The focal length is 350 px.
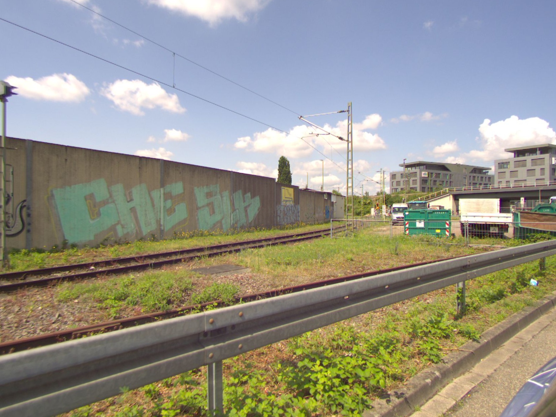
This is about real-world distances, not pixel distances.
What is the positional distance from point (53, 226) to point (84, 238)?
52.6 inches

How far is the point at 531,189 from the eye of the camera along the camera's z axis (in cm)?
8179

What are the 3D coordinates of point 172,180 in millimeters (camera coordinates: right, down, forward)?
(-5483, -1414, 18076)

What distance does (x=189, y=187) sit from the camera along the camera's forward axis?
1917 cm

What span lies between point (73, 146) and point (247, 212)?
12566 millimetres

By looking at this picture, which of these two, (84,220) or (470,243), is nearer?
(84,220)

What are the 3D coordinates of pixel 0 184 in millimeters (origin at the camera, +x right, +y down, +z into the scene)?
(-9578, -804, 11595)

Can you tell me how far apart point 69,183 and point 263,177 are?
14723mm

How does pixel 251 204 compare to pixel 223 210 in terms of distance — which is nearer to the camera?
pixel 223 210

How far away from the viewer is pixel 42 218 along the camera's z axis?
12.7 meters

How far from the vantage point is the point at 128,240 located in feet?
51.7

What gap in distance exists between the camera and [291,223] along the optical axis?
31424 millimetres

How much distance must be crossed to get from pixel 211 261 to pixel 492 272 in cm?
759

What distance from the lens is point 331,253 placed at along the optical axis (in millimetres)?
12040

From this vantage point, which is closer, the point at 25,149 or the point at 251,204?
the point at 25,149

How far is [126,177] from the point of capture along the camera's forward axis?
1573 centimetres

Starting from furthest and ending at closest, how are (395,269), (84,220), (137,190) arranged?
(137,190) > (84,220) > (395,269)

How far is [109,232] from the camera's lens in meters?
15.0

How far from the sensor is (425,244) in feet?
55.1

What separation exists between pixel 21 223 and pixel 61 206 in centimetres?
153

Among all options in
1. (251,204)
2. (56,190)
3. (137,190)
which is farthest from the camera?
(251,204)

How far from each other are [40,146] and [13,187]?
3.57 m

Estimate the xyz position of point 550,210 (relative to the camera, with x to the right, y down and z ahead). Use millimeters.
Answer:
(13566, 91, 18583)
